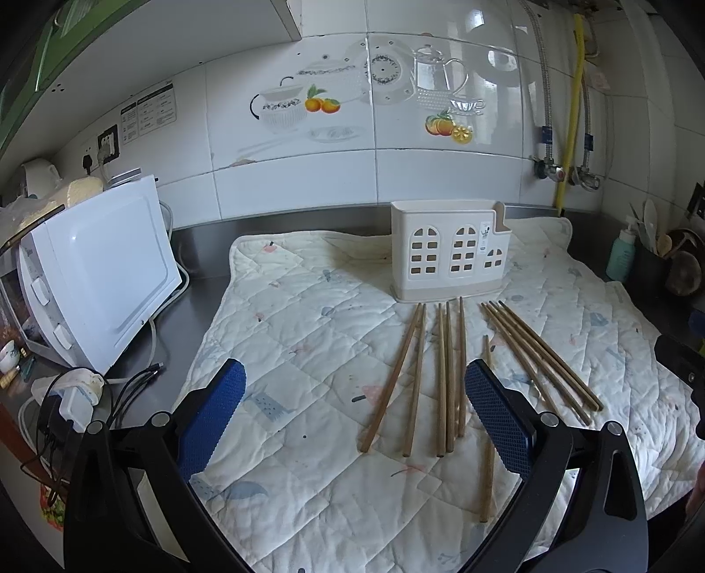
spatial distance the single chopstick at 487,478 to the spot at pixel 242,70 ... 696 mm
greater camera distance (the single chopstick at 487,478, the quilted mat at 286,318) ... The quilted mat
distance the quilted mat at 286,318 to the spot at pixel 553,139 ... 684 mm
